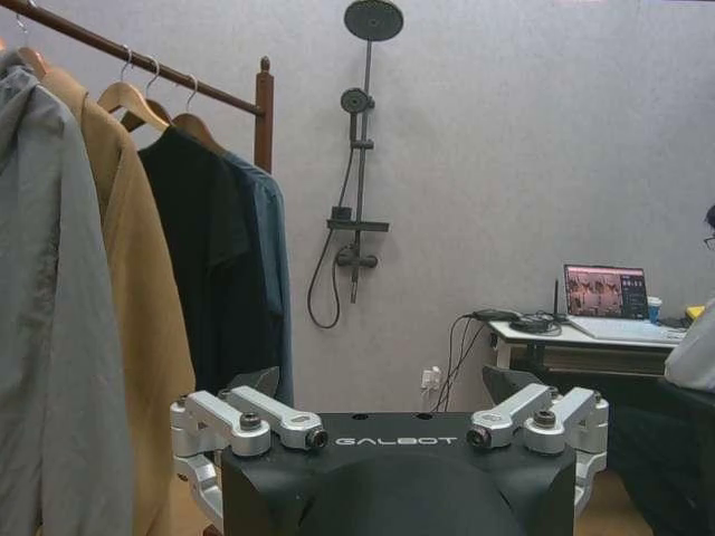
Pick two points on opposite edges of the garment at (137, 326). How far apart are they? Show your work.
Actual span ≈ 54.0 cm
Edge pixels: (92, 100), (169, 481)
Span in pixels = √((169 - 92)² + (481 - 100)²) = 389 px
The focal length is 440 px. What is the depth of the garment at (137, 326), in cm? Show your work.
Distance from the camera = focal length · actual span / span in pixels = 440 · 54.0 / 389 = 61.1 cm
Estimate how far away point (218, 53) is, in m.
1.99
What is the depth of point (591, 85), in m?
1.94
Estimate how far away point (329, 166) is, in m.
2.02
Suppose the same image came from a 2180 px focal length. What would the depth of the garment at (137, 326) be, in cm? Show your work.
Distance from the camera = focal length · actual span / span in pixels = 2180 · 54.0 / 389 = 302.6 cm
